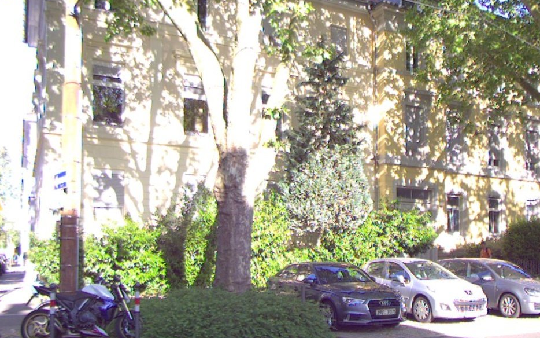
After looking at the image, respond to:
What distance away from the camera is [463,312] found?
12840 millimetres

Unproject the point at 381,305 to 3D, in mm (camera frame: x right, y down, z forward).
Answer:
(2303, 2701, 11460)

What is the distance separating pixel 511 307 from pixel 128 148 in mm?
14147

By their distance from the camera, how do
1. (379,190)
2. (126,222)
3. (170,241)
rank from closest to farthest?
1. (126,222)
2. (170,241)
3. (379,190)

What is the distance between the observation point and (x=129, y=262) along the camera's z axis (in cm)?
1724

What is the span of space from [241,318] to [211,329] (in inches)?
24.3

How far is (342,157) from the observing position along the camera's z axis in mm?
20904

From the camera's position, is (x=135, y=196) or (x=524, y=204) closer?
(x=135, y=196)

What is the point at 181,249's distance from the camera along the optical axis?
60.0 ft

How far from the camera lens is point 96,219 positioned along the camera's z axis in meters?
20.7

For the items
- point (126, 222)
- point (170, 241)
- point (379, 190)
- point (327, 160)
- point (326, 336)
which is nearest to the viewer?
point (326, 336)

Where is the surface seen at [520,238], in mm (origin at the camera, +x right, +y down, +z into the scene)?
(12054, 3191, 26932)

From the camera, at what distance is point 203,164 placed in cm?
2276

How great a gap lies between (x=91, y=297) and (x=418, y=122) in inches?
852

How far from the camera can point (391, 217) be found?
22422 millimetres

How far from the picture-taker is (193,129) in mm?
23109

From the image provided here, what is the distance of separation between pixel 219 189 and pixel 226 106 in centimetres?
153

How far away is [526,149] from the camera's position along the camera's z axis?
3291cm

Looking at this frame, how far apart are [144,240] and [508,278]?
10.6 meters

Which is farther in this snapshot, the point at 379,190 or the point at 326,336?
the point at 379,190

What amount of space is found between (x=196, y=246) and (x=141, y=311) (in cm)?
834

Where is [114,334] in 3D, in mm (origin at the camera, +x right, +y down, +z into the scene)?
(-2626, 2657, 9399)

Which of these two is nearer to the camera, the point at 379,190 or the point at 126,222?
the point at 126,222
